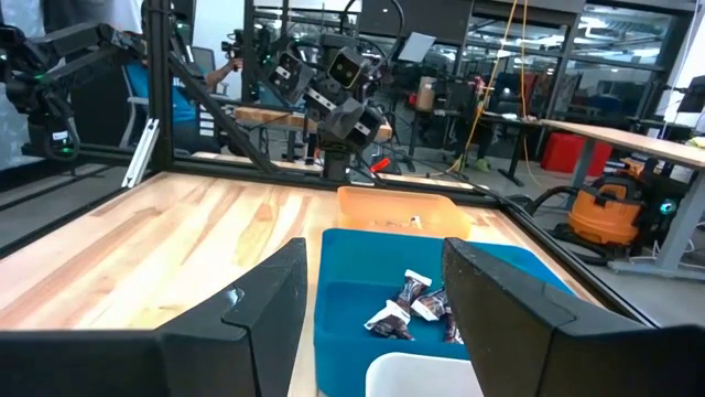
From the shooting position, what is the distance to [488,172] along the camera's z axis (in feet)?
12.284

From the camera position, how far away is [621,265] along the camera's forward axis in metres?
2.496

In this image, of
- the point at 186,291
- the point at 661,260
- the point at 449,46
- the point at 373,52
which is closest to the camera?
the point at 186,291

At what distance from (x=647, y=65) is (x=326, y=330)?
494.7 centimetres

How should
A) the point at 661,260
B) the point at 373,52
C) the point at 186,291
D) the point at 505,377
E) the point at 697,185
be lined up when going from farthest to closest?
the point at 661,260, the point at 697,185, the point at 373,52, the point at 186,291, the point at 505,377

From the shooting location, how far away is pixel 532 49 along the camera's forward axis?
3.604 m

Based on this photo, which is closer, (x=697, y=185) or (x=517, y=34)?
(x=697, y=185)

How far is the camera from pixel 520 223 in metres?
0.698

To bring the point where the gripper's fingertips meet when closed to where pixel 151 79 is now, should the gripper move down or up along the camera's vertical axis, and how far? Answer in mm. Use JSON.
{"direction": "up", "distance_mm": 241}

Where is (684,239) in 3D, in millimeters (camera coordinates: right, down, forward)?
(2183, 283, 2321)

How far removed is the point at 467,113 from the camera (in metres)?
3.551

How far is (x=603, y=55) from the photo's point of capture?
386.7 centimetres

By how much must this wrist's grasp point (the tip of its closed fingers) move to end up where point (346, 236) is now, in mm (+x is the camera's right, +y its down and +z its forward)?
(-15, 29, 316)

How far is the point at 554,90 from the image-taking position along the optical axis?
371.9 centimetres

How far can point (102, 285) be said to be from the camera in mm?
377

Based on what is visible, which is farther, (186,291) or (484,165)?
(484,165)

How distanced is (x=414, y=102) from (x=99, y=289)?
3556 millimetres

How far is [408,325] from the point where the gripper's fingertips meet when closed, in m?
0.290

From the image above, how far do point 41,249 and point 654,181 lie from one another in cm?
328.7

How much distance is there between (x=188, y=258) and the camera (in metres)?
0.447

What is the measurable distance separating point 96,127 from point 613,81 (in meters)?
4.783

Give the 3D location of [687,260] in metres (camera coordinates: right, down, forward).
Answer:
(2.528, 0.481, 2.661)

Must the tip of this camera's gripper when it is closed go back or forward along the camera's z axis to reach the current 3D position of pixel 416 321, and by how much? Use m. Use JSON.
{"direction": "forward", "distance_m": 0.271}

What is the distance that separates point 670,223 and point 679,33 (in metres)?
2.550

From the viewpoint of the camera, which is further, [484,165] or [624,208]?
[484,165]

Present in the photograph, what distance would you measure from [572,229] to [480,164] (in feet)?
3.986

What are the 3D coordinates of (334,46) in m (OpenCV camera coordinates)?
(-0.026, -0.244, 0.585)
